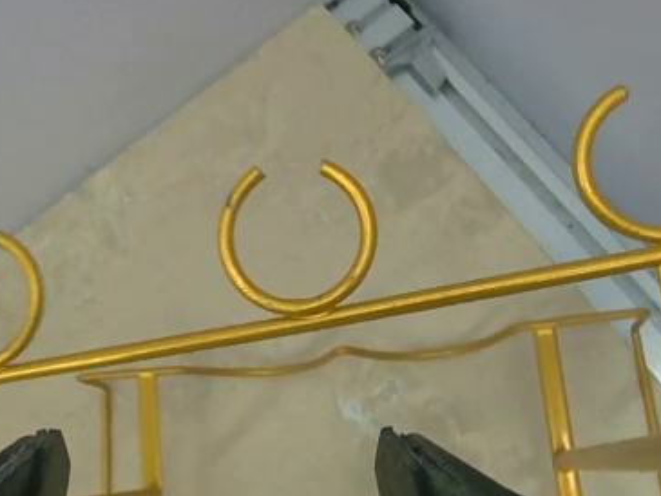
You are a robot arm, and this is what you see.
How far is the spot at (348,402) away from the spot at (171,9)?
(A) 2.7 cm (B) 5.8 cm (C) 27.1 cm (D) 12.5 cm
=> (C) 27.1 cm
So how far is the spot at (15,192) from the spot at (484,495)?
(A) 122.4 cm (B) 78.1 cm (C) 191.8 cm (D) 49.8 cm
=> (D) 49.8 cm
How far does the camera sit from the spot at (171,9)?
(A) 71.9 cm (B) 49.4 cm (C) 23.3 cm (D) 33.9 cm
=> (B) 49.4 cm
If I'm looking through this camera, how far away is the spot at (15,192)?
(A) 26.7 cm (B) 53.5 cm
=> (B) 53.5 cm
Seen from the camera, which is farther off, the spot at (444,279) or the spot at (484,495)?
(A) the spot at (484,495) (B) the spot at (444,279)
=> (B) the spot at (444,279)
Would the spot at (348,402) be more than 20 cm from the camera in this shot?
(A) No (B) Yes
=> (B) Yes
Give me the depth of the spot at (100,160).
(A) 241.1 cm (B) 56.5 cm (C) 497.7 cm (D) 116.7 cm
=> (B) 56.5 cm
